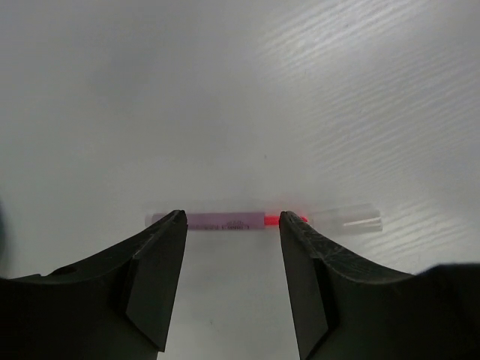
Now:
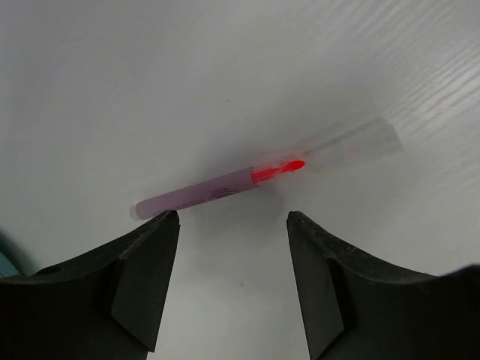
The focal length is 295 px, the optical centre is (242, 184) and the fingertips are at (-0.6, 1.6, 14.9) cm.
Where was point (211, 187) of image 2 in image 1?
[227, 218]
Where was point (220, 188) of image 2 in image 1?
[235, 220]
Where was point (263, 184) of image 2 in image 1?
[270, 229]
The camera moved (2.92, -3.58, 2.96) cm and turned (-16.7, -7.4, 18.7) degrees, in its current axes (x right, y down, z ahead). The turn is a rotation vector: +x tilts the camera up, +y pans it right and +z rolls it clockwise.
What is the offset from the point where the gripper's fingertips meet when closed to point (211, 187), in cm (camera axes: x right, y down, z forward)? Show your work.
In image 1: (227, 218)
Lens distortion: small
Corrected for the turn = (227, 218) rotated by (16.7, 7.4, -18.7) degrees = (262, 130)
Parallax in y = 130 − 187 = -57 px
Pixels from centre = 130 − 184 = -54 px
Depth = (focal length × move down − pixels from centre × move ahead) ÷ parallax = (295 × (-3.58) − (-54) × 2.96) ÷ (-57) = (-1056.1 − (-159.84)) ÷ (-57) = -896.26 ÷ (-57) = 15.7 cm
Right of the camera = (x − centre x) × depth ÷ focal length = (211 − 242) × 15.7 ÷ 295 = -1.6 cm
Down from the camera = (y − centre y) × depth ÷ focal length = (187 − 184) × 15.7 ÷ 295 = 0.2 cm
From the fingertips = (right, down, depth) − fingertips = (-1.6, 0.2, 15.7) − (-0.6, 1.6, 14.9) = (-1.0, -1.4, 0.8) cm
Between the fingers? no
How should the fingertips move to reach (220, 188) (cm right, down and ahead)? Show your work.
In image 1: (235, 220)
Lens distortion: small
Corrected for the turn = (235, 220) rotated by (16.7, 7.4, -18.7) degrees = (271, 129)
Parallax in y = 129 − 188 = -59 px
Pixels from centre = 129 − 184 = -55 px
Depth = (focal length × move down − pixels from centre × move ahead) ÷ parallax = (295 × (-3.58) − (-55) × 2.96) ÷ (-59) = (-1056.1 − (-162.8)) ÷ (-59) = -893.3 ÷ (-59) = 15.1 cm
Right of the camera = (x − centre x) × depth ÷ focal length = (220 − 242) × 15.1 ÷ 295 = -1.1 cm
Down from the camera = (y − centre y) × depth ÷ focal length = (188 − 184) × 15.1 ÷ 295 = 0.2 cm
From the fingertips = (right, down, depth) − fingertips = (-1.1, 0.2, 15.1) − (-0.6, 1.6, 14.9) = (-0.5, -1.4, 0.2) cm
Between the fingers? maybe
